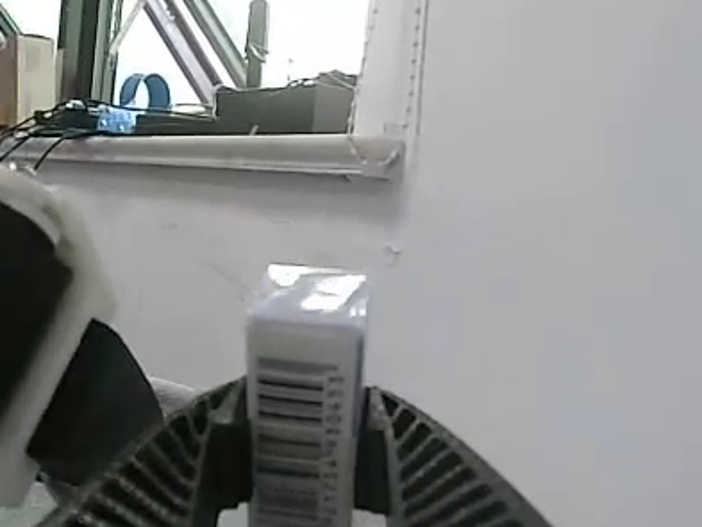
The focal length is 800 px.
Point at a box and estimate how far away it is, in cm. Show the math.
Position in the image: (304, 472)
Endpoints: (252, 463), (356, 463)
Span in the image = 356 - 252 = 104 px
Actual span ≈ 1.6 cm
Depth = focal length · actual span / span in the image = 800 · 1.6 / 104 = 12.3 cm
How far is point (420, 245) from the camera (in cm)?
59.4
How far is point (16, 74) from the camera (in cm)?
125.1
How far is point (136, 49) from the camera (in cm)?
125.0
